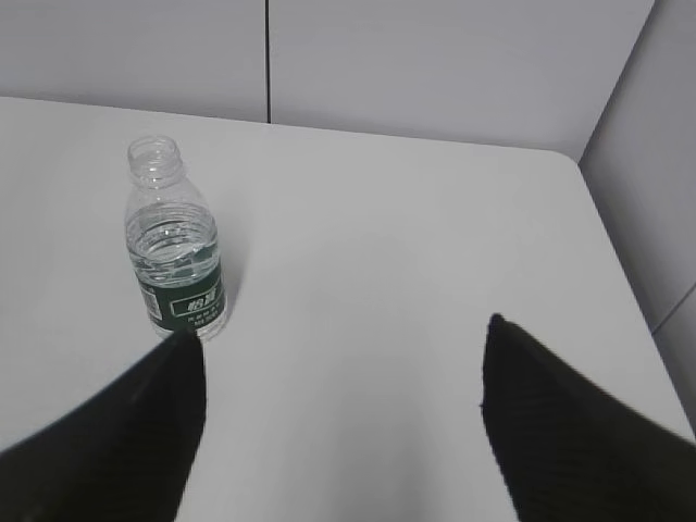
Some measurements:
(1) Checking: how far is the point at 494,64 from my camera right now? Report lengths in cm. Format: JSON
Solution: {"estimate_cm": 60.9}
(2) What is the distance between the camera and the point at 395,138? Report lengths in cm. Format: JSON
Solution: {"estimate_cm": 64.1}
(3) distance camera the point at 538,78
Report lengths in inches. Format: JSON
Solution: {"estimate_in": 24.4}
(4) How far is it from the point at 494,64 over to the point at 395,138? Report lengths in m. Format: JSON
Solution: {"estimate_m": 0.138}
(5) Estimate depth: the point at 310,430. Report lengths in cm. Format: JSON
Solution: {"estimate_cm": 38.1}
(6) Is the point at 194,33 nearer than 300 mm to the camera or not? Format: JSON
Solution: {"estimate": false}
